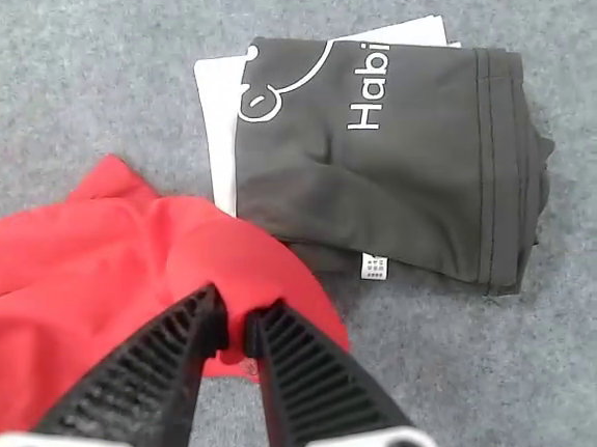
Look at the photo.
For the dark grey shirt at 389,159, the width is one hundred eighty millimetres.
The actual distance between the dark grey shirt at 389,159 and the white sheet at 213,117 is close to one hundred fifteen millimetres.
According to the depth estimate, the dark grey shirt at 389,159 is two hundred seventy-seven millimetres from the camera.
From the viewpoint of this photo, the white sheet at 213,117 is three hundred eight millimetres away.
